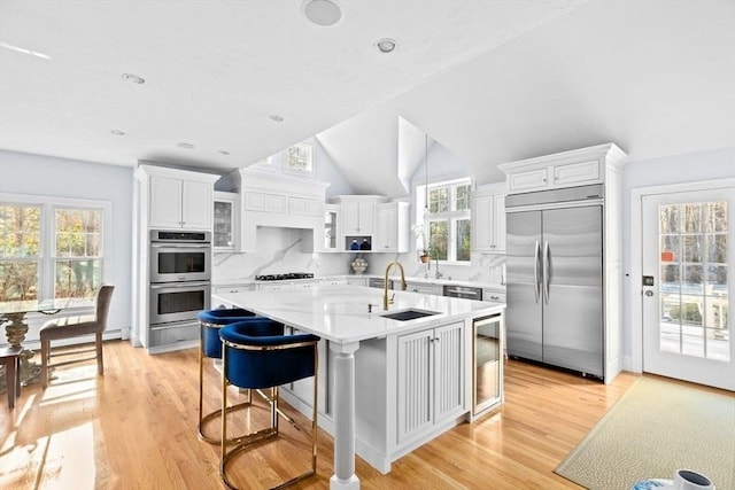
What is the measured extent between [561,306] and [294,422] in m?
3.06

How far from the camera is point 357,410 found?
2.40 meters

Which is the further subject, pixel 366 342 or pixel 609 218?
pixel 609 218

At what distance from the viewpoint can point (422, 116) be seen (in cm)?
492

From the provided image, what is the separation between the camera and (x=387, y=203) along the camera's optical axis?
22.0ft

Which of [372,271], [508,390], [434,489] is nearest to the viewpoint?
[434,489]

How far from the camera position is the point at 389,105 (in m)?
5.20

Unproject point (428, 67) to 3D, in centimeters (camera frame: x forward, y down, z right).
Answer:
(253, -124, 43)

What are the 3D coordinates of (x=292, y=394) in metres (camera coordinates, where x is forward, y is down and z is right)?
(3.12, 1.28, -0.65)

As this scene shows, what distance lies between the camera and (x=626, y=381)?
3.80 meters

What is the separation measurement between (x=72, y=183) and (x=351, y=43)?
4856mm

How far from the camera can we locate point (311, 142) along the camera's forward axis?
6.83 m

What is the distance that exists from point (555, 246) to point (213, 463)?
3.79 m

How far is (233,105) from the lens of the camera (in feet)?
10.4

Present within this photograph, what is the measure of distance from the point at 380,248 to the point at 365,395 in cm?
451

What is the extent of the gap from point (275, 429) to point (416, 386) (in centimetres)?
113

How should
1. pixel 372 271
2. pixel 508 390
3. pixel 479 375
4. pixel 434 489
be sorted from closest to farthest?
pixel 434 489 → pixel 479 375 → pixel 508 390 → pixel 372 271

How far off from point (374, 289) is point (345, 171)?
3.73m

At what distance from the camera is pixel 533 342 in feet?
14.0

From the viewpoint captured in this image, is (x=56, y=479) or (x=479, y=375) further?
(x=479, y=375)

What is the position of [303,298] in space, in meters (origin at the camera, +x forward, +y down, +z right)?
(3.35, 0.50, -0.59)

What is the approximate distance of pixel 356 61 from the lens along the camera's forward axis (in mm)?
2447

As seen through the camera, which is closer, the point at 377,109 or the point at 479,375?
the point at 479,375
